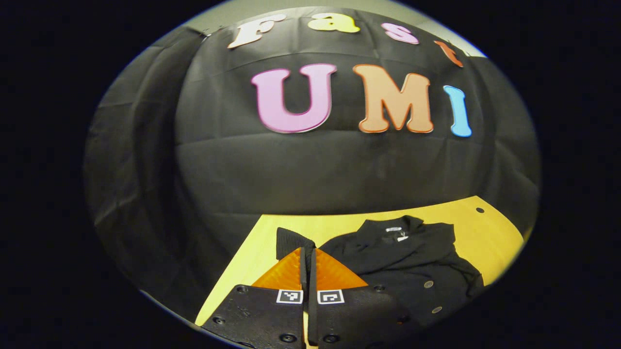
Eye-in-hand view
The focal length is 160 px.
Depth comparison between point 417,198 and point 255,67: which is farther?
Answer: point 417,198
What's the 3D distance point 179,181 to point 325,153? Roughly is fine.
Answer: roughly 65 cm
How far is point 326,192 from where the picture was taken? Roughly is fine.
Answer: roughly 56 cm
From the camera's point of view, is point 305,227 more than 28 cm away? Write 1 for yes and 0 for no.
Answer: 1
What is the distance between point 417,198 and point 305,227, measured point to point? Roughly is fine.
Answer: roughly 53 cm
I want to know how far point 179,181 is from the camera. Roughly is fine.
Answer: roughly 51 cm
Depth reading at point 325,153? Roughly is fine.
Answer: roughly 51 cm
